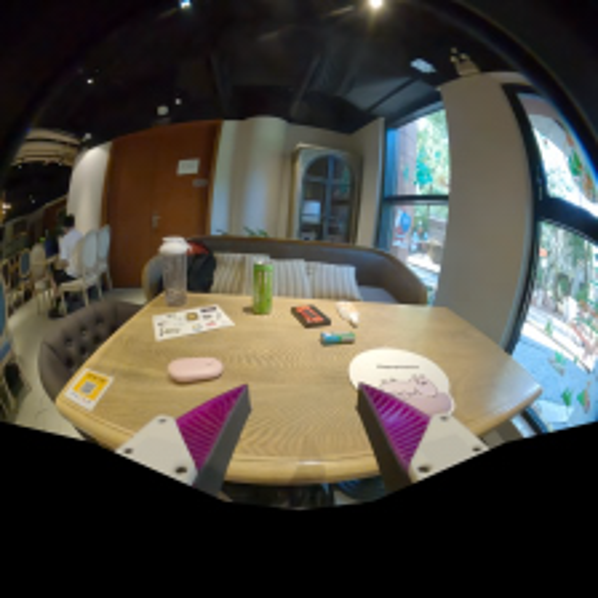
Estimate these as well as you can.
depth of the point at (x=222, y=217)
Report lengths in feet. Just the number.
9.5

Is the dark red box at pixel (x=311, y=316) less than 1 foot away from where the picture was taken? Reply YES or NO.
NO

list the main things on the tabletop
green can, clear bottle with white lid, sticker sheet, pink rounded case, black and orange item, small blue-green item, small white item, round white mat with cartoon, yellow QR code card

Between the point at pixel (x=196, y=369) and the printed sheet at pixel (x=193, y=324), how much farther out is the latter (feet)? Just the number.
0.6

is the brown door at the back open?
No, the brown door is shut.

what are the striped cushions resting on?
They're on the sofa behind the table.

